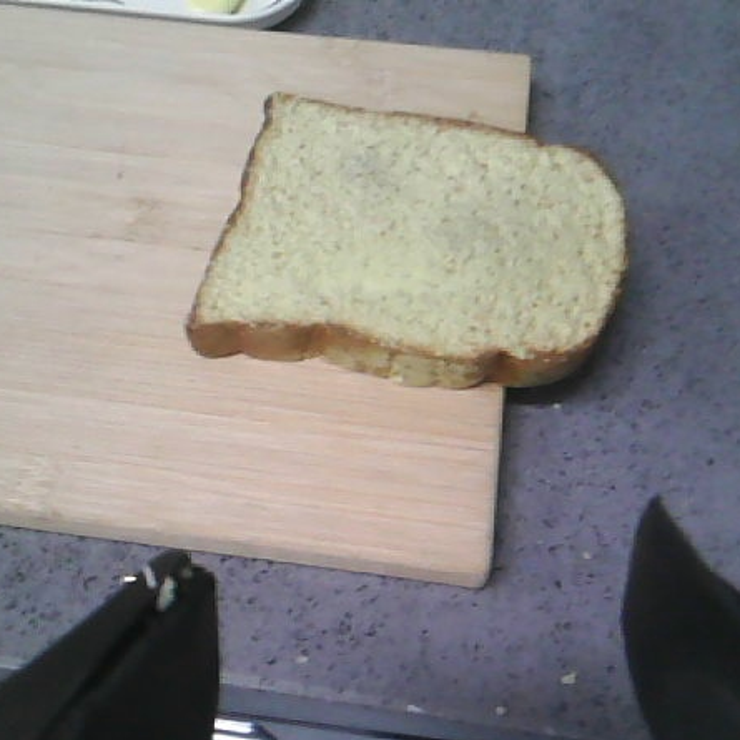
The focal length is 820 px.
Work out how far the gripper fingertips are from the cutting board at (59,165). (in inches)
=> Approximately 11.0 inches.
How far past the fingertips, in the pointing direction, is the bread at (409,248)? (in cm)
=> 18.7 centimetres from the fingertips.
